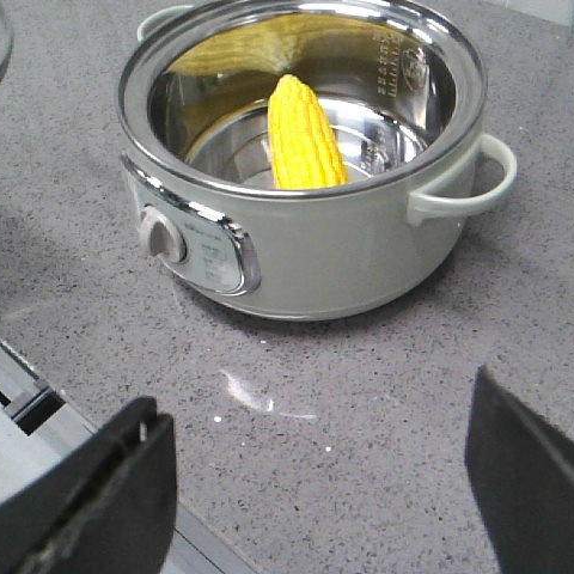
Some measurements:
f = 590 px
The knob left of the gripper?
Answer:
yes
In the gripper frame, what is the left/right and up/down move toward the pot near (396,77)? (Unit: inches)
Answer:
right: 2.5 in / up: 2.1 in
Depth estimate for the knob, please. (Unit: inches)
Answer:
14.3 in
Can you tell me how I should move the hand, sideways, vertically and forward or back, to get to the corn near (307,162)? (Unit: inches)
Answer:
left: 0.2 in / up: 0.1 in / forward: 11.7 in
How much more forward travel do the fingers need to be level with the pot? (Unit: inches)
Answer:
15.0 in
